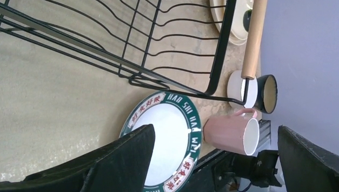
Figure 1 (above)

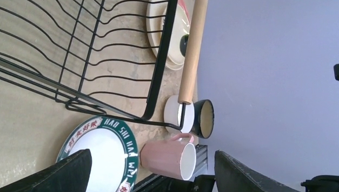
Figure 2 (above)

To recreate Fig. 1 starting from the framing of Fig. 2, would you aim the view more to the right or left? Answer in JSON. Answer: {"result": "left"}
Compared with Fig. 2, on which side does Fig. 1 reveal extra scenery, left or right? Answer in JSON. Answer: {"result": "left"}
